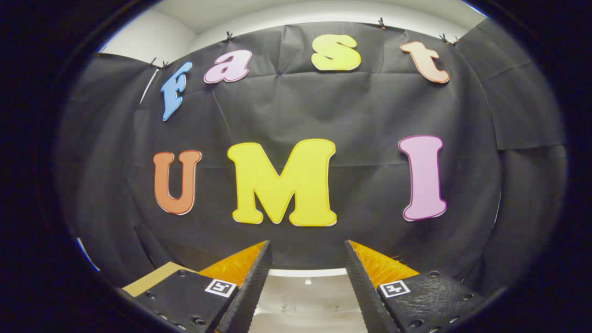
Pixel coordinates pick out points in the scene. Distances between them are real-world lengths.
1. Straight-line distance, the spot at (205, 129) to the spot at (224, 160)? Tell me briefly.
Looks like 17.2 centimetres.
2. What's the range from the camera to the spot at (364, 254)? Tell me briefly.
Looks like 11.4 centimetres.
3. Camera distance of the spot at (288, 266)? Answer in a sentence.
I'd estimate 51.5 centimetres.
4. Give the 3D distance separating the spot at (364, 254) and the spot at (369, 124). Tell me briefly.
Close to 48.5 centimetres.
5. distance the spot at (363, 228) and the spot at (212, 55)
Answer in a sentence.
It's about 108.0 centimetres.
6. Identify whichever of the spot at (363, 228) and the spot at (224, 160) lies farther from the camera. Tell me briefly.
The spot at (224, 160).
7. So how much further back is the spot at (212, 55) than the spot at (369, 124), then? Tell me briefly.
Roughly 11.4 centimetres.
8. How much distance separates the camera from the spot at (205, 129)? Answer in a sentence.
Its depth is about 58.5 centimetres.
